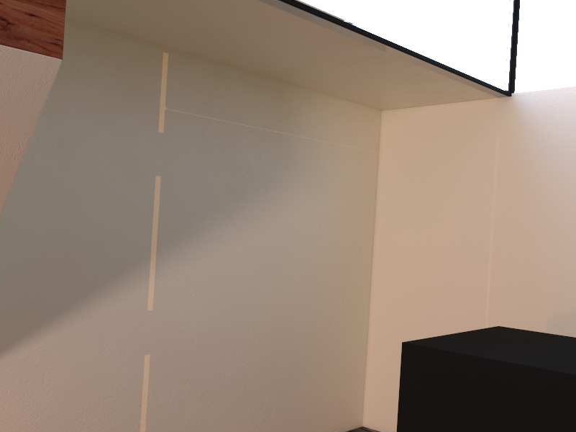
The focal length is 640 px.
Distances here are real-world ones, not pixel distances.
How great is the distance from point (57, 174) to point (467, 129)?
7.07 ft

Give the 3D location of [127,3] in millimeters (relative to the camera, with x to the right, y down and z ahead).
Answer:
(-552, -730, 2205)

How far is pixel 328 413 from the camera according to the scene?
11.8ft

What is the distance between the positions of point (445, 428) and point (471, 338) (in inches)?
16.9

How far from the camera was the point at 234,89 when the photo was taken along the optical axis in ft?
9.88

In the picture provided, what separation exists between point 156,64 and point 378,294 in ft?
6.26

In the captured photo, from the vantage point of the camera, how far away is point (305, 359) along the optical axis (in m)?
3.44

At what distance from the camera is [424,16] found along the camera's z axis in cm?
280

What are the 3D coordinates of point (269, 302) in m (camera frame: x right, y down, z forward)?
(-0.09, 0.44, 3.21)

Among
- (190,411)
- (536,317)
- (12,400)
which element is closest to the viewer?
(12,400)

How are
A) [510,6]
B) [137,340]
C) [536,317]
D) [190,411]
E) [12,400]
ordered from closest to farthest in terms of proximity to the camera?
[12,400]
[137,340]
[190,411]
[536,317]
[510,6]

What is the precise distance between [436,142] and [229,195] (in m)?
1.30

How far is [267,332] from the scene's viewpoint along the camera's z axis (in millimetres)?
3216

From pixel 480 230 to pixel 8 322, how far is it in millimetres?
2321

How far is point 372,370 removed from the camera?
381 cm

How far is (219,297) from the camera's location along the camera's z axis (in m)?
2.97

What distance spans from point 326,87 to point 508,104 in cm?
95

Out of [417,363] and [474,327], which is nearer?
[417,363]

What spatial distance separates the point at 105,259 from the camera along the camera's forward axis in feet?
8.30

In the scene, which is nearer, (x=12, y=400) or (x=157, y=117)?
(x=12, y=400)

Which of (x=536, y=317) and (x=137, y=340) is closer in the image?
(x=137, y=340)

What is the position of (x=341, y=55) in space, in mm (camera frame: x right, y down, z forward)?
(225, -678, 2720)

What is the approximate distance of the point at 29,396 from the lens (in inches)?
91.8
